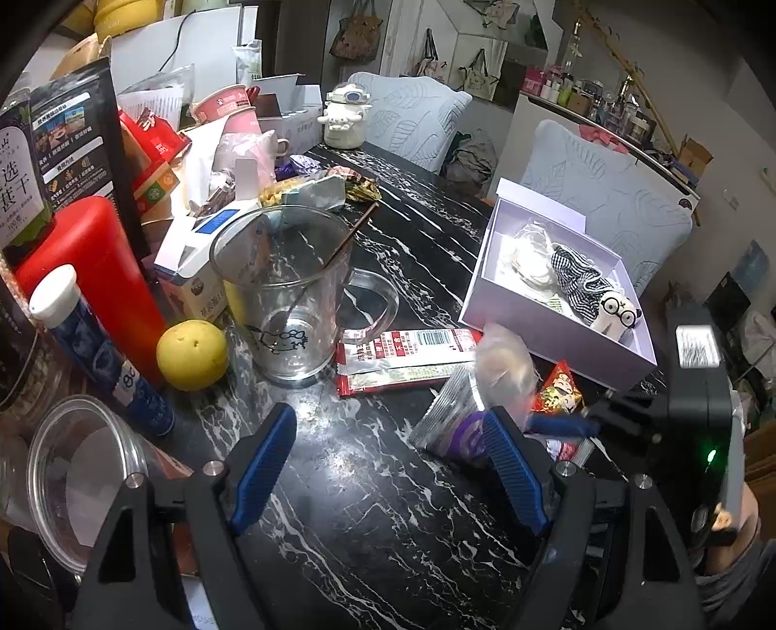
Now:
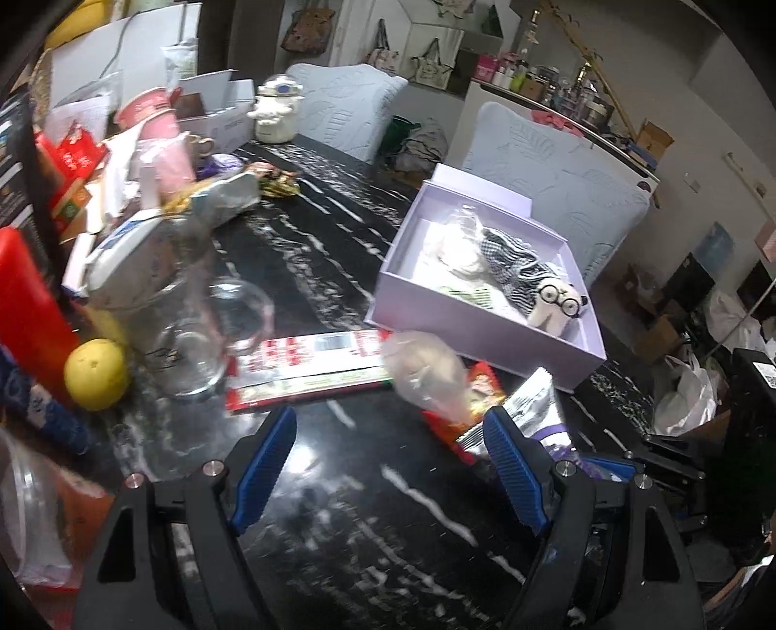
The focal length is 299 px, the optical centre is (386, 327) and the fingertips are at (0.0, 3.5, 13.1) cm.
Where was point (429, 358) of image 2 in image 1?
[510, 360]
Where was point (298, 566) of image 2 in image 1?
[400, 542]
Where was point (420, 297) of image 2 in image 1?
[510, 302]
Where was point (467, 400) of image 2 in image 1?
[550, 397]
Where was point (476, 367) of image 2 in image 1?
[558, 367]
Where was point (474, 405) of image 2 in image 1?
[555, 401]
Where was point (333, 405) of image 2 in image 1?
[434, 394]
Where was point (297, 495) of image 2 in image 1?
[402, 475]
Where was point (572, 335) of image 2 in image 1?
[627, 344]
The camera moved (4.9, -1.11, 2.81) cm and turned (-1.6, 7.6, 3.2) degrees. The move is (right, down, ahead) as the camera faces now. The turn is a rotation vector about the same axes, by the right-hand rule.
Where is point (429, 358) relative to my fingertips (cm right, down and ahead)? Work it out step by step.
Same point in image 1: (510, 360)
Lens distortion: too large to triangulate
Depth ~ 19.0 cm
Right of the camera = (x - centre x) * depth / focal length = (429 - 386) * 19.0 / 299 = 2.7 cm
Down from the camera = (y - centre y) * depth / focal length = (358 - 327) * 19.0 / 299 = 2.0 cm
From the fingertips = (right, down, depth) - fingertips = (2.7, 2.0, 19.0) - (0.0, 3.5, 13.1) = (2.7, -1.5, 5.9) cm
Is that point where the fingertips would close? no
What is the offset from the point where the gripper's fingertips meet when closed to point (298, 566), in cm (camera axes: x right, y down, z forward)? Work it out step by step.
Same point in image 1: (400, 542)
Lens distortion: too large to triangulate
Depth ~ 13.3 cm
Right of the camera ~ -5.4 cm
Down from the camera ~ 14.6 cm
From the fingertips = (right, down, depth) - fingertips = (-5.4, 14.6, 13.3) - (0.0, 3.5, 13.1) = (-5.4, 11.1, 0.2) cm
Is that point where the fingertips would close? no
